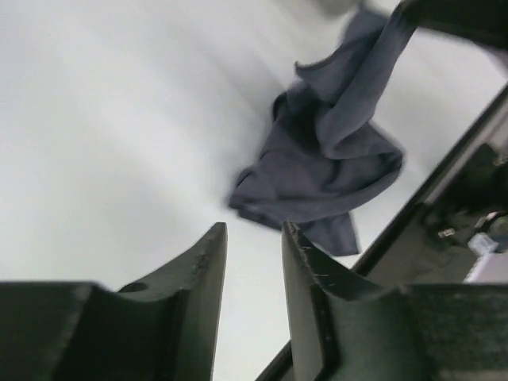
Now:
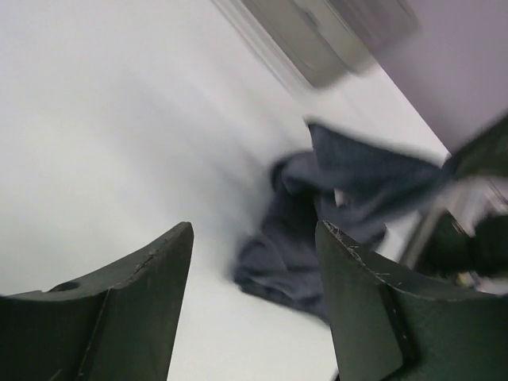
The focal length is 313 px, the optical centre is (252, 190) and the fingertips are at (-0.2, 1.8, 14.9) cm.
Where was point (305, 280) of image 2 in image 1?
[296, 209]
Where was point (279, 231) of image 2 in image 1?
[273, 160]
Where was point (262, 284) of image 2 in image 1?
[255, 211]
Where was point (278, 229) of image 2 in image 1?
[273, 158]
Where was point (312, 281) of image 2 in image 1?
[303, 210]
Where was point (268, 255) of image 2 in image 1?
[260, 185]
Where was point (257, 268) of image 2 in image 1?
[250, 197]
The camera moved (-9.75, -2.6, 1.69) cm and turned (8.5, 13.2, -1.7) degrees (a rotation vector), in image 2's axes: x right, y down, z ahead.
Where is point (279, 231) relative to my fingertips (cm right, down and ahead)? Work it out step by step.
Match in image 1: (273, 160)
Lens distortion: small
Corrected for the turn = (273, 160) rotated by (-8.5, -13.2, 1.7) degrees = (201, 206)
Disparity in x = 201 − 279 = -78 px
Pixels from centre = 201 − 252 = -51 px
Depth = (focal length × move right − pixels from centre × move ahead) ÷ disparity = (313 × (-9.75) − (-51) × 1.69) ÷ (-78) = (-3051.75 − (-86.19)) ÷ (-78) = -2965.56 ÷ (-78) = 38.0 cm
Right of the camera = (x − centre x) × depth ÷ focal length = (279 − 252) × 38.0 ÷ 313 = 3.3 cm
Down from the camera = (y − centre y) × depth ÷ focal length = (231 − 190) × 38.0 ÷ 313 = 5.0 cm
Offset = (right, down, depth) − fingertips = (3.3, 5.0, 38.0) − (-0.2, 1.8, 14.9) = (3.5, 3.2, 23.1) cm
Would the fingertips close on that exact spot? no
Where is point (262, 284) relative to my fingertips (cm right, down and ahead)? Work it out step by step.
Match in image 1: (255, 211)
Lens distortion: small
Corrected for the turn = (255, 211) rotated by (-8.5, -13.2, 1.7) degrees = (179, 259)
Disparity in x = 179 − 262 = -83 px
Pixels from centre = 179 − 252 = -73 px
Depth = (focal length × move right − pixels from centre × move ahead) ÷ disparity = (313 × (-9.75) − (-73) × 1.69) ÷ (-83) = (-3051.75 − (-123.37)) ÷ (-83) = -2928.38 ÷ (-83) = 35.3 cm
Right of the camera = (x − centre x) × depth ÷ focal length = (262 − 252) × 35.3 ÷ 313 = 1.1 cm
Down from the camera = (y − centre y) × depth ÷ focal length = (284 − 190) × 35.3 ÷ 313 = 10.6 cm
Offset = (right, down, depth) − fingertips = (1.1, 10.6, 35.3) − (-0.2, 1.8, 14.9) = (1.3, 8.8, 20.4) cm
Would the fingertips close on that exact spot? no
